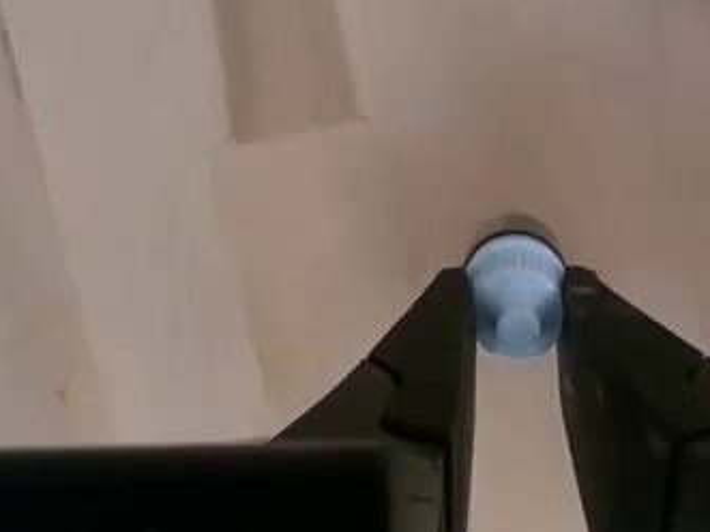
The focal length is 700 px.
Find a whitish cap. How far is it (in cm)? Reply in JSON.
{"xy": [511, 301], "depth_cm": 10.1}
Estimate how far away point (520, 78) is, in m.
0.15
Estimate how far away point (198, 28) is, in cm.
15.6
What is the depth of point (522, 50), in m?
0.14
